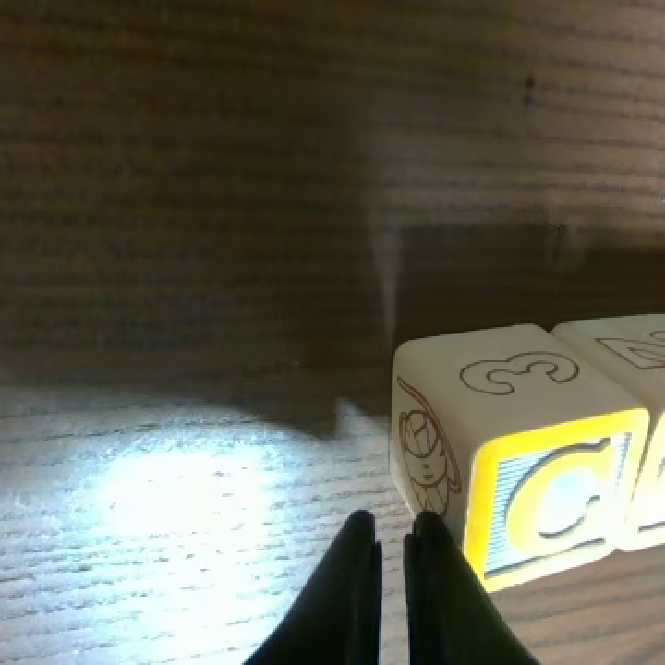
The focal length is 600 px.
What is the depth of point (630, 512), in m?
0.094
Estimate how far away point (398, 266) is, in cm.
9.7
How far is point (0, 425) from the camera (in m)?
0.086
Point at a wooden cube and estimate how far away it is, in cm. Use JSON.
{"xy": [518, 425], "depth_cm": 8.0}
